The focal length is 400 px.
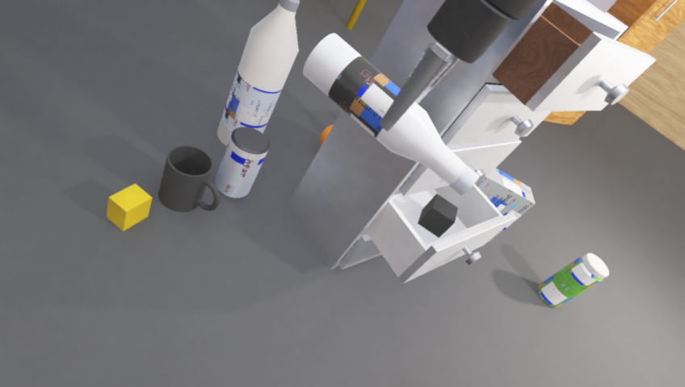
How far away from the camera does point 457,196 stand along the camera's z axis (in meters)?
0.801

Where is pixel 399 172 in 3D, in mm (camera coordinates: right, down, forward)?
(82, -30, 569)

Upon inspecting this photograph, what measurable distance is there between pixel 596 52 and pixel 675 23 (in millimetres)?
1910

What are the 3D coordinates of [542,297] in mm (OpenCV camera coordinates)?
(478, 250, 949)

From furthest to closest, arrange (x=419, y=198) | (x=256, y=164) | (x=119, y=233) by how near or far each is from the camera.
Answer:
(x=419, y=198) → (x=256, y=164) → (x=119, y=233)

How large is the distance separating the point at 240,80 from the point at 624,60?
578 mm

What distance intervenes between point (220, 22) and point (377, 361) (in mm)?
997

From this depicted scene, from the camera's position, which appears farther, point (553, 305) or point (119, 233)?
point (553, 305)

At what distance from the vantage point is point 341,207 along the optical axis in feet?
2.201

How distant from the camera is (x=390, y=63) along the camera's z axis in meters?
0.552

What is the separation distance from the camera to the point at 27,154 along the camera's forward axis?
599mm

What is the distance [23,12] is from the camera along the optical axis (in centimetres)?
79.8

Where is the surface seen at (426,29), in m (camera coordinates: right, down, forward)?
(0.106, -0.208, 0.503)

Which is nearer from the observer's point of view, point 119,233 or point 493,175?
point 119,233

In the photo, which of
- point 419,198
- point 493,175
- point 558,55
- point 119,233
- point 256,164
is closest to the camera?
point 558,55

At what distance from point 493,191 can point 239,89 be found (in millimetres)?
597

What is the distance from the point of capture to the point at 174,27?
3.316 ft

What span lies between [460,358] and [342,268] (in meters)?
0.270

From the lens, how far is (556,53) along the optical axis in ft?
1.355

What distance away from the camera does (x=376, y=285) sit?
743 millimetres

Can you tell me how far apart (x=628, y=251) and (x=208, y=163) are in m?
1.426

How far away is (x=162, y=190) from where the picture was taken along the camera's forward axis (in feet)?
2.080

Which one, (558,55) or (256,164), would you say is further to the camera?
(256,164)
